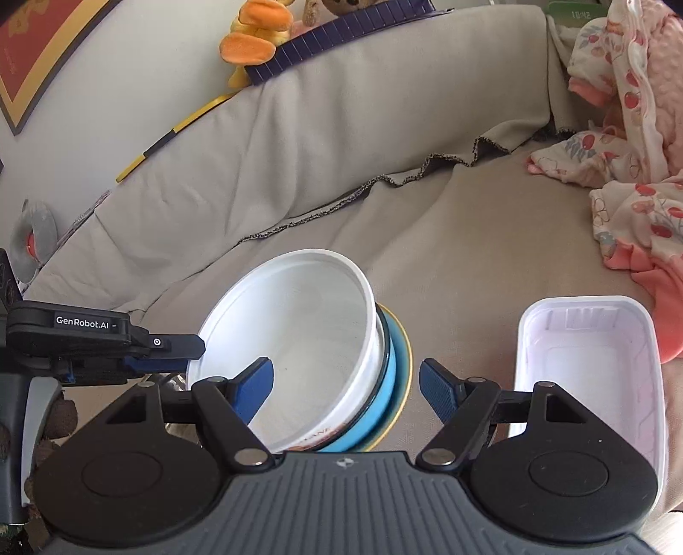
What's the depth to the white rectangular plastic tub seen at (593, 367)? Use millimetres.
Approx. 190 millimetres
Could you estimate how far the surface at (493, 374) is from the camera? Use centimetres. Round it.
Approx. 23 centimetres
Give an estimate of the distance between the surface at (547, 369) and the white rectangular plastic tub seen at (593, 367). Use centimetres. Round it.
Approx. 4 centimetres
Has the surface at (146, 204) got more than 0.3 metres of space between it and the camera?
Yes
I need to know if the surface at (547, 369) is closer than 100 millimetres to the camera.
No
